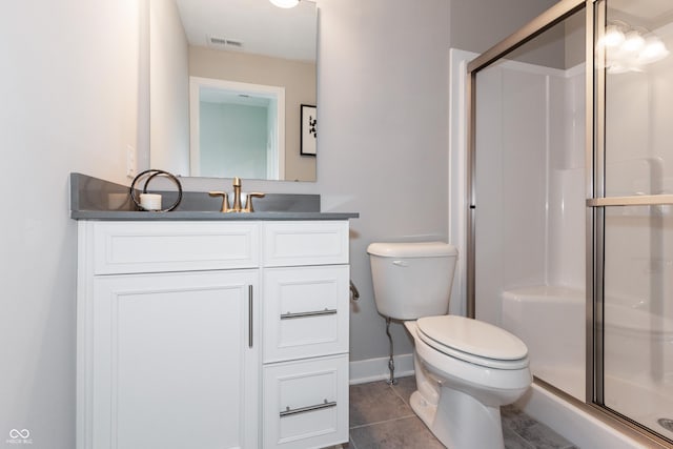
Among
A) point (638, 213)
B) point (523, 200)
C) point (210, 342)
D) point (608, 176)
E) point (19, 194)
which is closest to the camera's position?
point (19, 194)

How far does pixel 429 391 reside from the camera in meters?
1.53

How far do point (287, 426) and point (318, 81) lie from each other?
1.55 meters

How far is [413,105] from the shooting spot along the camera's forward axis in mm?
1874

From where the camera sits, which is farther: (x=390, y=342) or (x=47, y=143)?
(x=390, y=342)

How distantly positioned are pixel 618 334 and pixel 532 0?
2082 mm

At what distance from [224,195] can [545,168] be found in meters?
2.07

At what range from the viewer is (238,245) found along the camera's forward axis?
1038mm

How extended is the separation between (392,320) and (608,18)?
5.54ft

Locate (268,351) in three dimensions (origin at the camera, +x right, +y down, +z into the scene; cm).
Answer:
(-22, 42, 106)

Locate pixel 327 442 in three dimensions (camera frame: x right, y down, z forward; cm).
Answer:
(-3, 76, 114)

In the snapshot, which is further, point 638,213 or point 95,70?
point 638,213

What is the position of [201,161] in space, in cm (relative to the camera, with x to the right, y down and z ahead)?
(-64, -30, 154)

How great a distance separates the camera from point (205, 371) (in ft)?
3.29

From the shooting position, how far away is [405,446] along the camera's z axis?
1.28 meters

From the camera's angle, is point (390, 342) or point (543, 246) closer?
point (390, 342)

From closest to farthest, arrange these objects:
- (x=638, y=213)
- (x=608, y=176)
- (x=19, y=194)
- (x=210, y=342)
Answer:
(x=19, y=194) → (x=210, y=342) → (x=608, y=176) → (x=638, y=213)

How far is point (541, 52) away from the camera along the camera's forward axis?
2.16m

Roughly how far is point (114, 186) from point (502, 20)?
235 cm

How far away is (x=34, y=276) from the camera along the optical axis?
0.75 metres

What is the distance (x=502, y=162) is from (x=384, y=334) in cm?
130

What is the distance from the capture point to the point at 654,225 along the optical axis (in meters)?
1.57

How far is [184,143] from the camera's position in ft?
4.97
